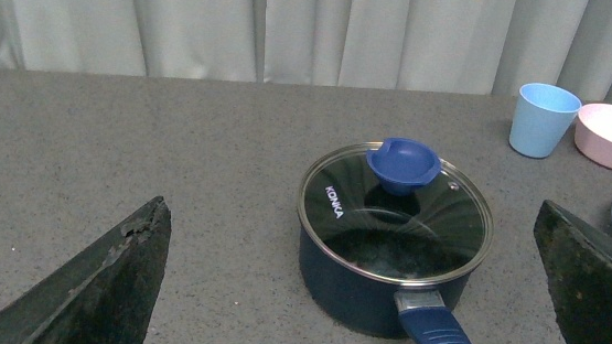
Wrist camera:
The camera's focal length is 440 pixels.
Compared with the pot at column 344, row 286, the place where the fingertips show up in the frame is higher.
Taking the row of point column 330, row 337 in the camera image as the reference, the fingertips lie above it.
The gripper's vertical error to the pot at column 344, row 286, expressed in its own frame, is 0.205 meters down.
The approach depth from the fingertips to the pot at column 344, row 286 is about 0.155 meters.
